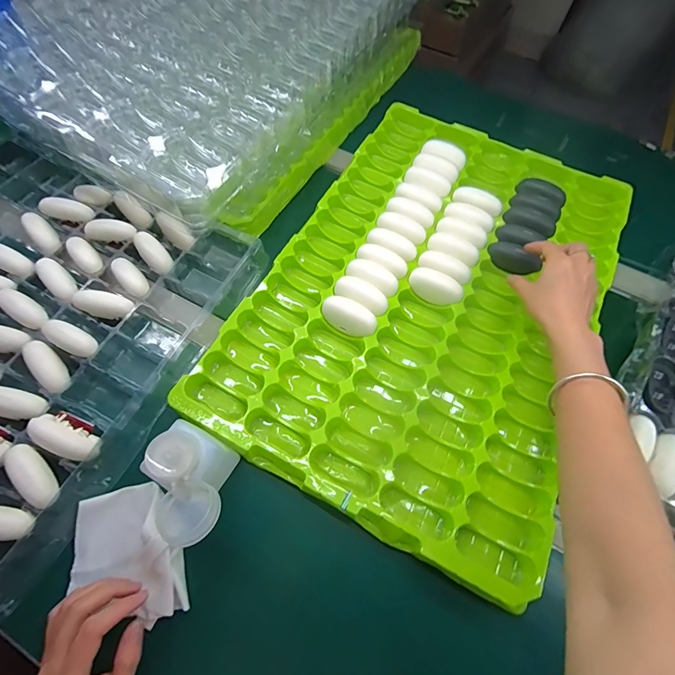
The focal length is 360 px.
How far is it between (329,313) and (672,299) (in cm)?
43.4

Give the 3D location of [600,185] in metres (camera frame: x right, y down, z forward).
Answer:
(0.389, -0.225, 0.532)

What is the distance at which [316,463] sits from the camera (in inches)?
14.57

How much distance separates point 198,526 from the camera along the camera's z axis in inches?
9.92

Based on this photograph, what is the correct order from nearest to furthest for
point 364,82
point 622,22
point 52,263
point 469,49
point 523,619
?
point 523,619 < point 52,263 < point 364,82 < point 469,49 < point 622,22

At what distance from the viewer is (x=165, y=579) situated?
0.313 m

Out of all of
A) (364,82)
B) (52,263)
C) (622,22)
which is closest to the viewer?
(52,263)

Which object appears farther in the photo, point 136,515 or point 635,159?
point 635,159

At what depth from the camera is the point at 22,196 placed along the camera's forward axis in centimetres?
50.1

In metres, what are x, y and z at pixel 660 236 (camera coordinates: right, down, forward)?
(0.467, -0.146, 0.519)

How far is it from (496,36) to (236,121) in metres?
1.733

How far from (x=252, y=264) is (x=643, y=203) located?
587mm

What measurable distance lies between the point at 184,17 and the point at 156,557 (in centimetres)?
65.6

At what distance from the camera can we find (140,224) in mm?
471

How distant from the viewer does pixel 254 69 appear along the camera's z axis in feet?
1.452

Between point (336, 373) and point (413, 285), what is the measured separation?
0.149 metres

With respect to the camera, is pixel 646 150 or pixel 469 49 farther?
pixel 469 49

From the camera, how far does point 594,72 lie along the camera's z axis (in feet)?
6.312

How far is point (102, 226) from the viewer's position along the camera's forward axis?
45.7 cm

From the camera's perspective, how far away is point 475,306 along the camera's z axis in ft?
1.542

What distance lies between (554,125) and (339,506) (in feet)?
2.386

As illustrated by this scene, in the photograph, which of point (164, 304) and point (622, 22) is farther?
point (622, 22)

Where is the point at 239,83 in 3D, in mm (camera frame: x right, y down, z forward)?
(-120, -312, 440)
